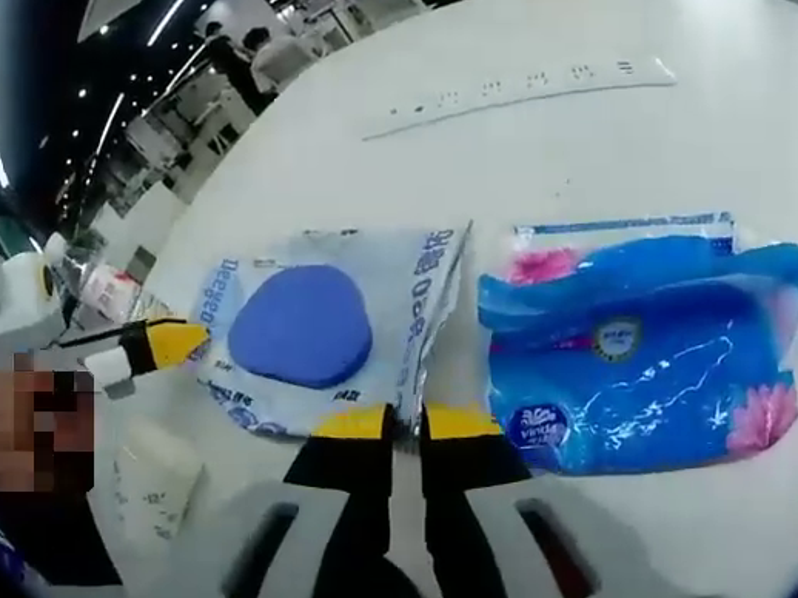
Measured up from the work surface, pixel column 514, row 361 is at 2 centimeters.
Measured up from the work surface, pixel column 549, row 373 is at 2 centimeters.
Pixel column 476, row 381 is 0 centimeters above the work surface.
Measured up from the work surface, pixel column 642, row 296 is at 3 centimeters.
